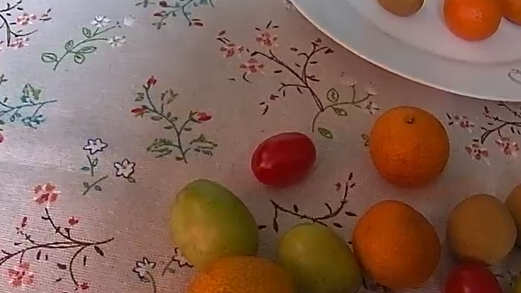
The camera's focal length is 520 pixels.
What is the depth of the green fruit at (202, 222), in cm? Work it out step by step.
Real size ≈ 2.8 cm
Endpoints: (170, 231), (249, 211)
Size in pixels = √((249 − 170)² + (231 − 211)²) = 81 px
Distance from the camera = focal length × real size / size in pixels = 520 × 2.8 / 81 = 18.0 cm
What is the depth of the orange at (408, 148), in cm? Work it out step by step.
Real size ≈ 3.1 cm
Endpoints: (408, 106), (408, 186)
Size in pixels = 186 − 106 = 80 px
Distance from the camera = focal length × real size / size in pixels = 520 × 3.1 / 80 = 20.1 cm
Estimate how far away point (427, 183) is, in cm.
19.7
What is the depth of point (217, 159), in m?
0.210
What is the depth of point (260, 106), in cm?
22.8
